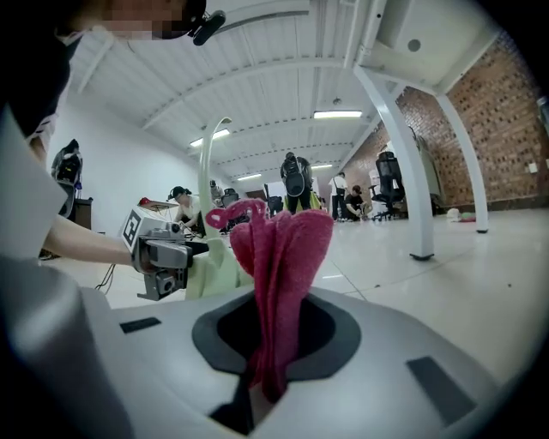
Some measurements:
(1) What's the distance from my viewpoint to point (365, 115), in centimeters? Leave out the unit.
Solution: 254.4
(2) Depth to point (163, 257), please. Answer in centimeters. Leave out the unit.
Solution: 13.5
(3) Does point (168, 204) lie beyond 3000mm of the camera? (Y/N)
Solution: N.
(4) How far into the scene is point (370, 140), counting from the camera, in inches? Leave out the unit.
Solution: 114.5
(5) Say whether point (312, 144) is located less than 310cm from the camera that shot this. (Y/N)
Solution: N.
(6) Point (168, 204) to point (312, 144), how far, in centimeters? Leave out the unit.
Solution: 466.6
